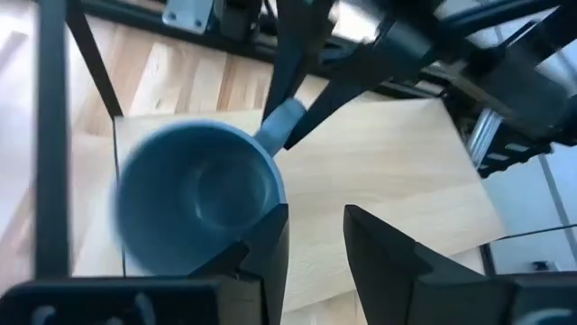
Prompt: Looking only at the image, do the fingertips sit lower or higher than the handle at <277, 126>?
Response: lower

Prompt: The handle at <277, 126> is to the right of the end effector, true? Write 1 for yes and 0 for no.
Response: 0

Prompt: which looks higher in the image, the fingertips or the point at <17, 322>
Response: the fingertips

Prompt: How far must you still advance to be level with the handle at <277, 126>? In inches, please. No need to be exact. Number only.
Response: 2

